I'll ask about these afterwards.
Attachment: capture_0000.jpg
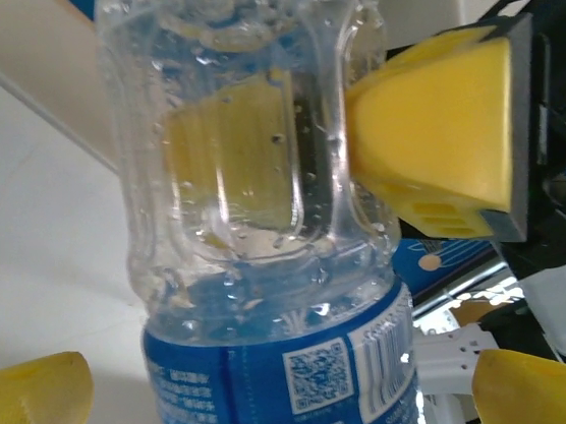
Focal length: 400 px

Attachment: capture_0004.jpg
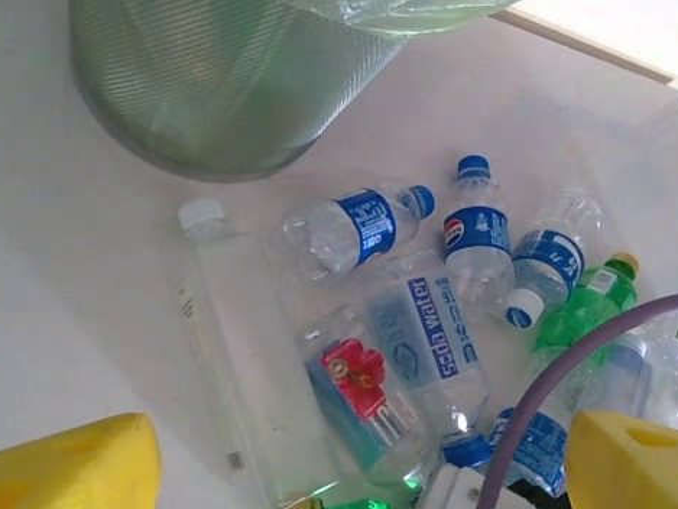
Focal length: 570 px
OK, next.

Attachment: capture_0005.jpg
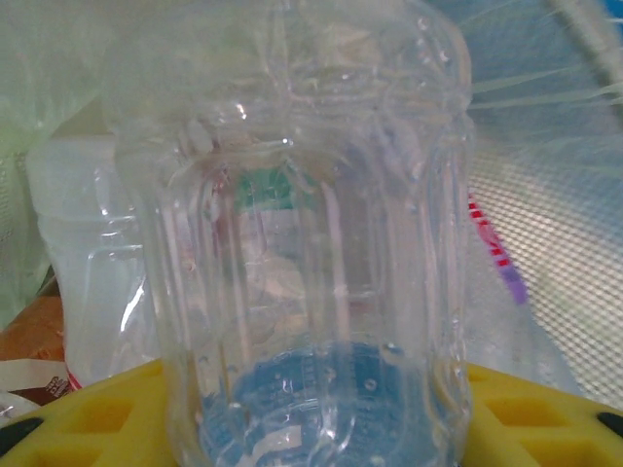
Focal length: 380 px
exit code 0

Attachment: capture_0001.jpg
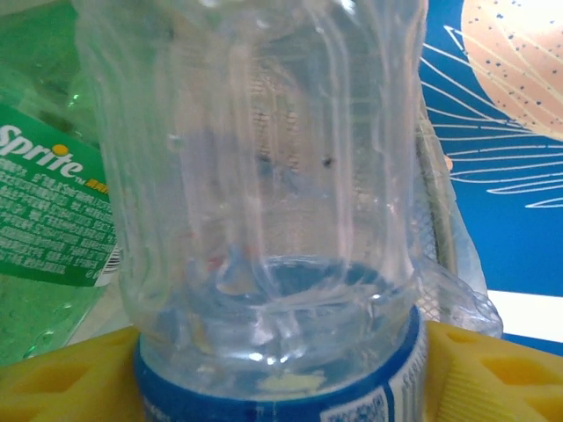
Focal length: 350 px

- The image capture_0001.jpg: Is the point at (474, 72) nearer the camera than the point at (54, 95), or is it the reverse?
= point at (54, 95)
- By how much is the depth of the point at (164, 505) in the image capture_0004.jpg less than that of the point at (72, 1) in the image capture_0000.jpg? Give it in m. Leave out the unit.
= 0.203
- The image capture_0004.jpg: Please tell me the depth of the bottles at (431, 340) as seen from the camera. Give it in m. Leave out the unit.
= 0.415
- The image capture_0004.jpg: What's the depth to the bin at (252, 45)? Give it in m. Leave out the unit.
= 0.301
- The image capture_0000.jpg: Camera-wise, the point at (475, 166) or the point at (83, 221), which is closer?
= point at (475, 166)
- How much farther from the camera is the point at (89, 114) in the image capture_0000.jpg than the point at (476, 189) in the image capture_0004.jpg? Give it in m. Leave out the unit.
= 0.121
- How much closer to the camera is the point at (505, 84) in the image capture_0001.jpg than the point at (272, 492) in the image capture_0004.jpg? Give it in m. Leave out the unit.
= 0.103
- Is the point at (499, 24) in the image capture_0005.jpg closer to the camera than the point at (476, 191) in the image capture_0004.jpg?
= yes
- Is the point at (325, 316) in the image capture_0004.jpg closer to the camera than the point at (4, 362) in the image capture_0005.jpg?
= no
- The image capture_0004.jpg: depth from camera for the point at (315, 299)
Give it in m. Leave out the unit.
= 0.445
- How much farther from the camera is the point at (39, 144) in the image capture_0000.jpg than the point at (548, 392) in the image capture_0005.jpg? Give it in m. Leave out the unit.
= 0.456
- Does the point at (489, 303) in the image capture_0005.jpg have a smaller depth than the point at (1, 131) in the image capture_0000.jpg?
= yes
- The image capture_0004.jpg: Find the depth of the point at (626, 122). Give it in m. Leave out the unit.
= 0.751
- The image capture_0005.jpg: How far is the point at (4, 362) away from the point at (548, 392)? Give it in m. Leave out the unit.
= 0.190
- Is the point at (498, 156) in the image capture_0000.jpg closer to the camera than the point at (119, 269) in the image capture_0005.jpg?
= yes
